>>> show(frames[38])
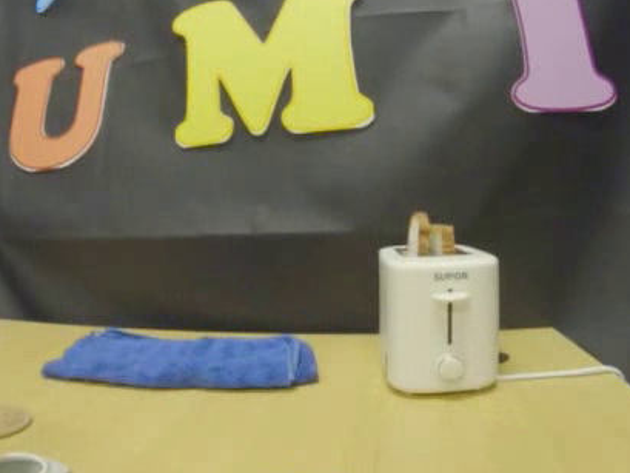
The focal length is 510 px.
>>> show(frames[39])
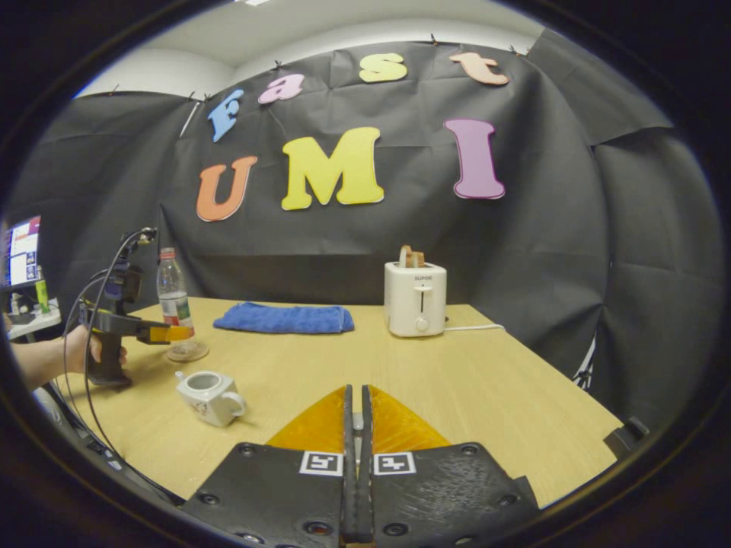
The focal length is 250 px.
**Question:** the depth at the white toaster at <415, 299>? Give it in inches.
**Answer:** The distance from the camera to the white toaster at <415, 299> is 19.4 in.

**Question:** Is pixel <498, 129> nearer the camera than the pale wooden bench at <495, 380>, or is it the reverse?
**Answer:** Looking at pixel <498, 129> and the pale wooden bench at <495, 380>, the camera sits closer to the pale wooden bench at <495, 380>.

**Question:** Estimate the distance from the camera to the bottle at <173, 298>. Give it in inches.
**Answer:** Along the camera's viewing axis, the bottle at <173, 298> is 12.9 in out.

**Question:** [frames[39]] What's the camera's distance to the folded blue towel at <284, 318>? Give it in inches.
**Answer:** The folded blue towel at <284, 318> has a depth from the camera of 23.1 in.

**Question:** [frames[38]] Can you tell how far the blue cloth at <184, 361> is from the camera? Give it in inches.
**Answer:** The blue cloth at <184, 361> sits 23.3 in from the camera.

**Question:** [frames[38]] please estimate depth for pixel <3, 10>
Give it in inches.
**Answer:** The camera sees pixel <3, 10> at a depth of 41.1 in.

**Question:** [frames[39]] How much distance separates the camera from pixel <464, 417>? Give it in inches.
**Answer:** The distance from the camera to pixel <464, 417> comes out to 8.8 in.

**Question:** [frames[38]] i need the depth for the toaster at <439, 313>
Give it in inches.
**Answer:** From where the picture was taken, the toaster at <439, 313> is about 19.3 in away.

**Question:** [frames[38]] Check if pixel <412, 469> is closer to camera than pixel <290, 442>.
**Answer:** yes

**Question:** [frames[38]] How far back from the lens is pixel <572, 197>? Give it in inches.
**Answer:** The range from the camera to pixel <572, 197> is 25.4 in.

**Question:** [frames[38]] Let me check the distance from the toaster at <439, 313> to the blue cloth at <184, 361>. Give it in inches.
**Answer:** The 3D distance between the toaster at <439, 313> and the blue cloth at <184, 361> comes to 12.8 in.

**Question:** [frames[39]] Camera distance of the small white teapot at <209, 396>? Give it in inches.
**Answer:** Seen from the camera, the small white teapot at <209, 396> lies at a depth of 7.0 in.

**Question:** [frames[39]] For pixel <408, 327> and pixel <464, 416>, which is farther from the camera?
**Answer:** For pixel <408, 327> versus pixel <464, 416>, the deeper object is pixel <408, 327>.

